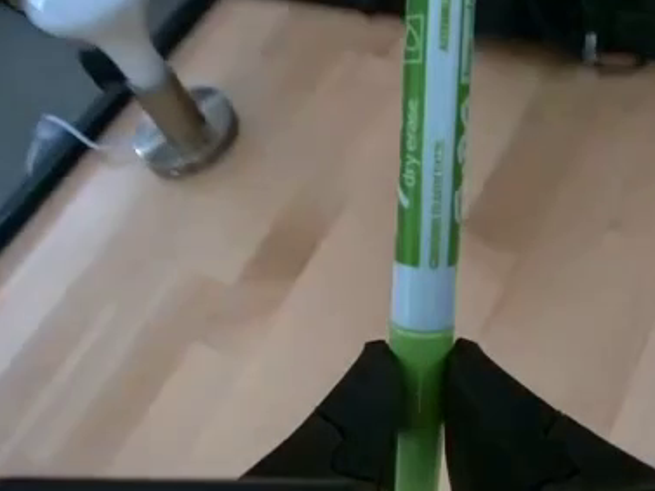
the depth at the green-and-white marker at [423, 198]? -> Approximately 92 mm.
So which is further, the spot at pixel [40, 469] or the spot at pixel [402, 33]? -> The spot at pixel [402, 33].
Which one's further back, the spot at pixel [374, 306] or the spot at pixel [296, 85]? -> The spot at pixel [296, 85].
